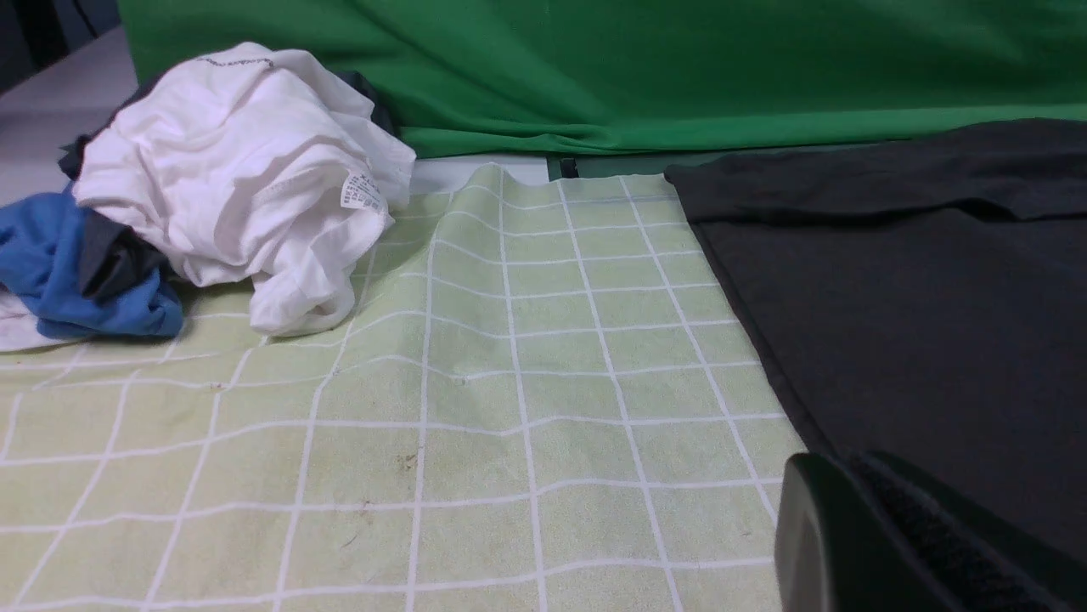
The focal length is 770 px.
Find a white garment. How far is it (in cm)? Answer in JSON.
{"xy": [247, 168], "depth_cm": 42.6}
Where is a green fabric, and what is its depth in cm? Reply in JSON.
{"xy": [549, 75], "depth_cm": 61.5}
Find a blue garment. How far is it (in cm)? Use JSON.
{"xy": [43, 219], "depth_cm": 42.8}
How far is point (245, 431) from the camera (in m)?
0.34
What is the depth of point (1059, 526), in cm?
29.9
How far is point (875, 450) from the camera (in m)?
0.34
